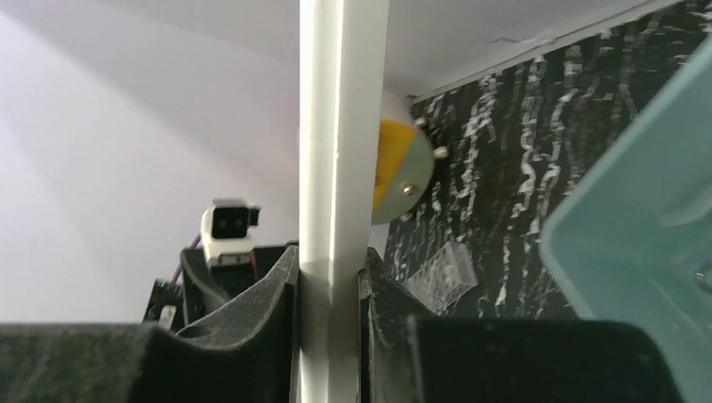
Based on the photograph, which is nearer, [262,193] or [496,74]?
[496,74]

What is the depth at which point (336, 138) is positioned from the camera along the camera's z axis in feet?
0.326

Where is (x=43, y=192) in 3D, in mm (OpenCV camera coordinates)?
(-574, -17, 739)

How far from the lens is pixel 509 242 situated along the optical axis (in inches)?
22.95

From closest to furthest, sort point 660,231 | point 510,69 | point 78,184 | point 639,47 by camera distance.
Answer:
point 660,231, point 639,47, point 510,69, point 78,184

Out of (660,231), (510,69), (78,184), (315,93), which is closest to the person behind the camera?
(315,93)

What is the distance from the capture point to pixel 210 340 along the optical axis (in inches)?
2.55

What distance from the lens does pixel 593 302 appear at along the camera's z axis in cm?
31.0

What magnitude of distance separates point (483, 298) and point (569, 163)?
0.229 meters

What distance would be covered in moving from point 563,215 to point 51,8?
35.63 inches

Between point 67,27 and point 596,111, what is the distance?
887mm

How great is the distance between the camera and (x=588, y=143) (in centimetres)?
49.6

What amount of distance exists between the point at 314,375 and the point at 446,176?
2.198 feet

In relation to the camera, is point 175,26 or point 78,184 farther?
point 175,26

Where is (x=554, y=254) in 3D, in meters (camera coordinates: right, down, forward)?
(0.164, 0.044, 0.337)

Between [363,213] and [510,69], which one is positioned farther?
[510,69]

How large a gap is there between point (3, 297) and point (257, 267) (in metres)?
0.609

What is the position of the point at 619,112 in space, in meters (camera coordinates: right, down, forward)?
(0.301, -0.102, 0.466)

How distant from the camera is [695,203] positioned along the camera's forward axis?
0.330 m

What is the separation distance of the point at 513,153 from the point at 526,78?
11.7 centimetres

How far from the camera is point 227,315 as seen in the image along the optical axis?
83 millimetres

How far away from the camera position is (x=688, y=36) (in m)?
0.413

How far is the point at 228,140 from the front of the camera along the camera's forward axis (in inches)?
33.60
